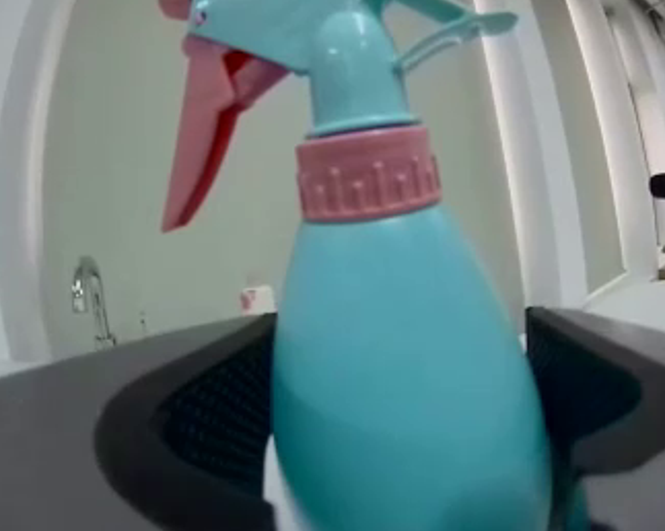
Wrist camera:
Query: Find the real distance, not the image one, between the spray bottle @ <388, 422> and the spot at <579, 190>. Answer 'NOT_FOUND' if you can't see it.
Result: 168.7 centimetres
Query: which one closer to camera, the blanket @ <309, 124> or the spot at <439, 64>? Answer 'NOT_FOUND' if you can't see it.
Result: NOT_FOUND
